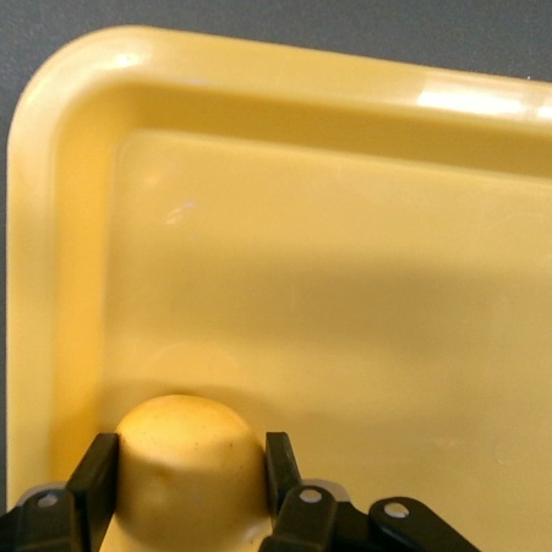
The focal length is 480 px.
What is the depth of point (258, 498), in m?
0.142
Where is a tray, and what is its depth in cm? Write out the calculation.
Pixel: (350, 250)
Opposite edges: (297, 452), (353, 56)
Size in the image = sqrt((353 - 297)^2 + (452 - 56)^2) = 400 px
Real size: about 14.0 cm
Depth = focal length * real size / size in the image = 480 * 14.0 / 400 = 16.8 cm
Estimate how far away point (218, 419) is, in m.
0.148
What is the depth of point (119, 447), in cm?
15.0
